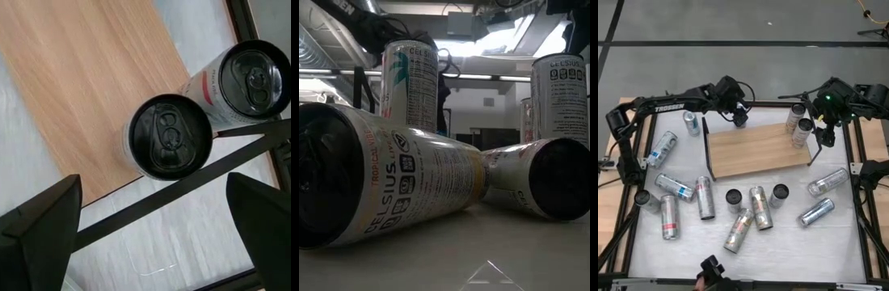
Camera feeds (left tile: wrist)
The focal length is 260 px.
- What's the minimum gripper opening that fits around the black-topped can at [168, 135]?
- 5.3cm.
